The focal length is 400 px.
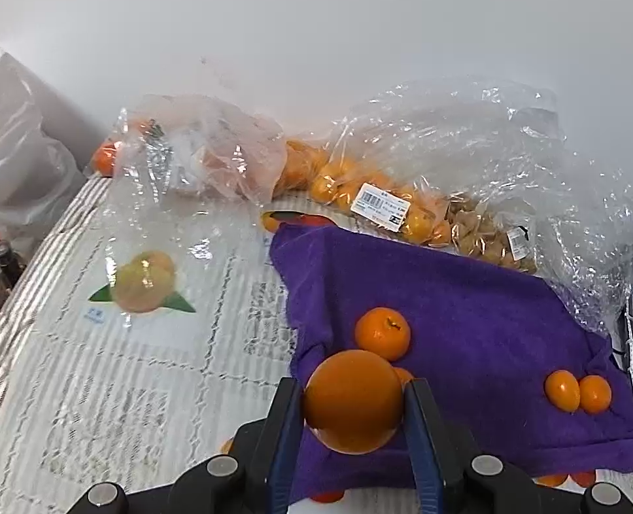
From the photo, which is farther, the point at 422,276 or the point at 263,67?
the point at 263,67

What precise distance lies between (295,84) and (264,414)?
1.190 ft

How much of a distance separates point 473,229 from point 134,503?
0.445 metres

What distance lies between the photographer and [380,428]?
4.13 inches

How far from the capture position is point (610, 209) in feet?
1.047

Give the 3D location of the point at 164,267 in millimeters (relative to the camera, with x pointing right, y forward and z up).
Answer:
(-126, 318, -7)

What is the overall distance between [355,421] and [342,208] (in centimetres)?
35.3

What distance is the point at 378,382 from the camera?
4.28 inches

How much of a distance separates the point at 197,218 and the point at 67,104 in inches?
12.86

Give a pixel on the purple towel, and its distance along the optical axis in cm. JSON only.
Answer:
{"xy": [463, 318], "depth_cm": 36.6}

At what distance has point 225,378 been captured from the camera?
267 mm

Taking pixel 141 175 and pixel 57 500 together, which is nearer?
pixel 57 500

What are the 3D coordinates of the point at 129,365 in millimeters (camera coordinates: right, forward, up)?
(-132, 253, -73)

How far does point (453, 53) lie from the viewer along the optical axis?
1.327ft

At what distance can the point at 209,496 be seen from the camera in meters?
0.063

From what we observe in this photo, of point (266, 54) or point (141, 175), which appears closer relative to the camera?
point (141, 175)

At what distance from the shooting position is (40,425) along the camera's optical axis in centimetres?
20.1

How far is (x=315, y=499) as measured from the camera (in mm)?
217
